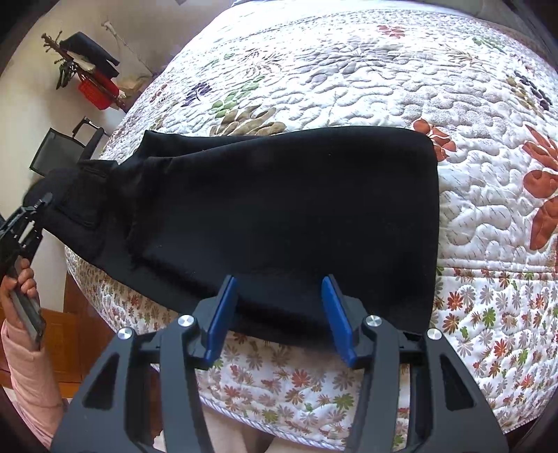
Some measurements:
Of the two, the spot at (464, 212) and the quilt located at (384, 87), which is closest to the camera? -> The spot at (464, 212)
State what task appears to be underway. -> Someone seems to be folding a dark garment using hand-held grippers.
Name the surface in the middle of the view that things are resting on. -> It is a bed covered with a quilted, floral-patterned cover.
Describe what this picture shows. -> A dark garment lies partly folded on a floral quilted bed cover, with a gripper with blue-lined fingers in the foreground and a hand holding another gripper at the left edge.
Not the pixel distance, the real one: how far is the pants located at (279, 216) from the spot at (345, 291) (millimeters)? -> 67 mm
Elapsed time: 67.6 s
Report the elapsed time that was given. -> The elapsed time is 67.6 s.
